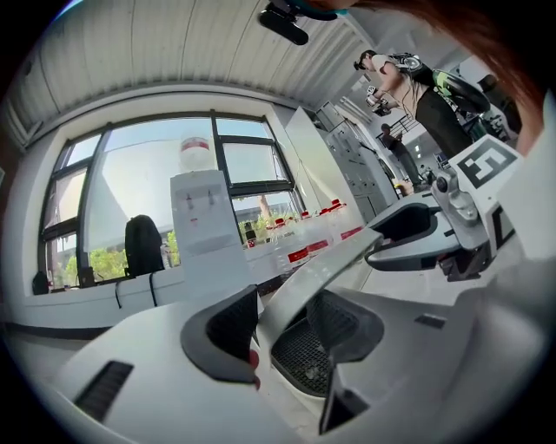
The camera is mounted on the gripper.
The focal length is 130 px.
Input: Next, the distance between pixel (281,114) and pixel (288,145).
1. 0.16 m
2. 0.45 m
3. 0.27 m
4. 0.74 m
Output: 4.
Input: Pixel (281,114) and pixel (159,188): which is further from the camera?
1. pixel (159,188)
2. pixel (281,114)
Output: 2.
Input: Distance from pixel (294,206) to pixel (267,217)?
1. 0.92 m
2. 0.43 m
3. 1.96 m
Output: 2.
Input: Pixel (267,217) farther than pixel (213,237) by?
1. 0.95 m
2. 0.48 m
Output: 1.
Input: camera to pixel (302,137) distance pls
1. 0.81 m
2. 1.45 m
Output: 2.
